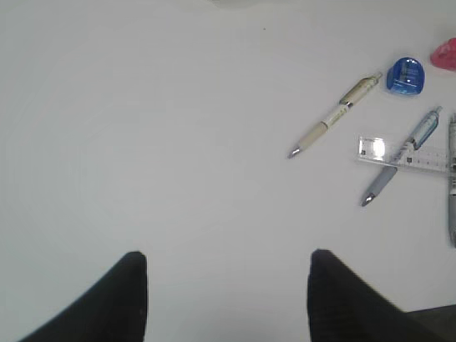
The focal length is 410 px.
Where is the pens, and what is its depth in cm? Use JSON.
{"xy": [332, 120], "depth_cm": 45.2}
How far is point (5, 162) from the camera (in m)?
0.43
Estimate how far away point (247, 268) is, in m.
0.41
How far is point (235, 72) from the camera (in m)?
0.47
